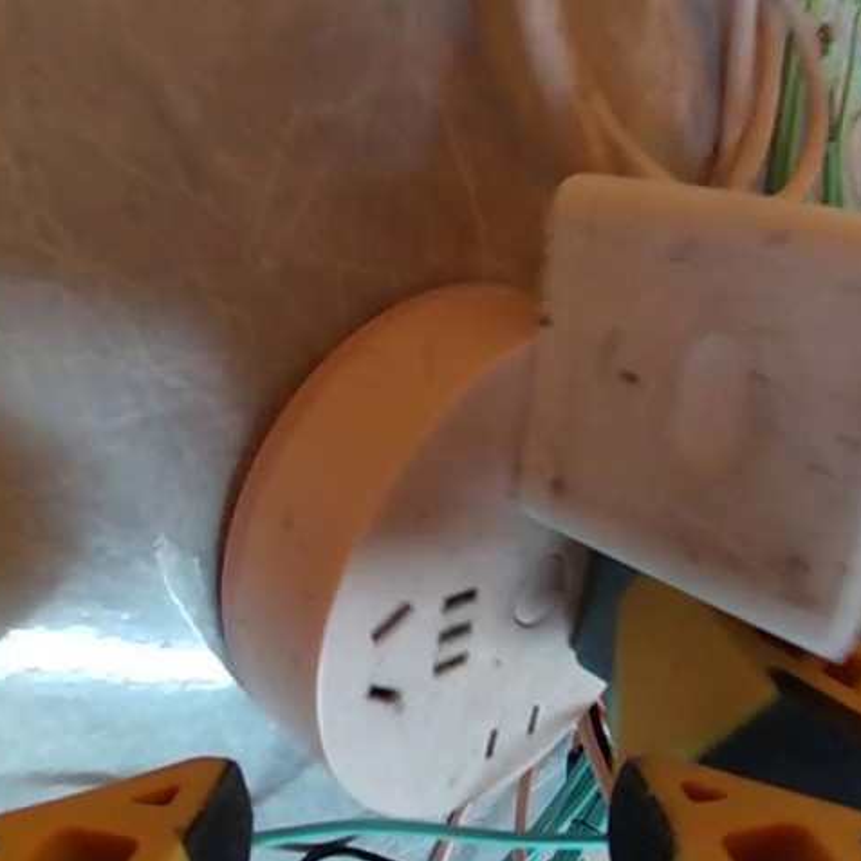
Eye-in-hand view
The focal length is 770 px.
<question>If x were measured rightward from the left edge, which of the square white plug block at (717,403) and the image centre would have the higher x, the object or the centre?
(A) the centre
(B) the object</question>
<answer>(B) the object</answer>
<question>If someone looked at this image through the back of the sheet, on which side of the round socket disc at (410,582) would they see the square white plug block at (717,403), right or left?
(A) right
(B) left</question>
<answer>(B) left</answer>
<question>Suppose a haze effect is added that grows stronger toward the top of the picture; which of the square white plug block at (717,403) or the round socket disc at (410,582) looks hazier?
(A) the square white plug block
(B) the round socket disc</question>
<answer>(A) the square white plug block</answer>
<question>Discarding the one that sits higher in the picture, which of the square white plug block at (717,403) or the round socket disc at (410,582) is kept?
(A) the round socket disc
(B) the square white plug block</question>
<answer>(A) the round socket disc</answer>
